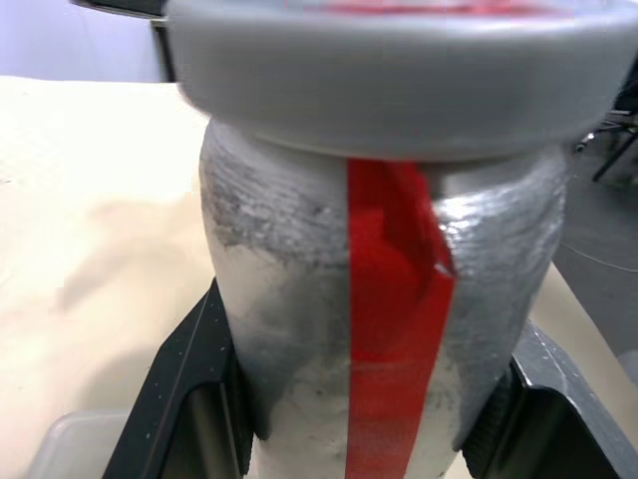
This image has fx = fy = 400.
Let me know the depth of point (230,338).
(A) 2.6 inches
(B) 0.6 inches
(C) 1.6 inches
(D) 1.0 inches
A
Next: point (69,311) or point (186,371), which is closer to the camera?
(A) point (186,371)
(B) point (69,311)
A
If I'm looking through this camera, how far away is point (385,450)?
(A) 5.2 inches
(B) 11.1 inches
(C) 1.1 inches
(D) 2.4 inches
D
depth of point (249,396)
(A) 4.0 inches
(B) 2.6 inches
B
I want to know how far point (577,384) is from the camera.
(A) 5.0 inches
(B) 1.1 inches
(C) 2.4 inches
C
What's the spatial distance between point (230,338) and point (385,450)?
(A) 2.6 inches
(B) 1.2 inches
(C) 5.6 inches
B
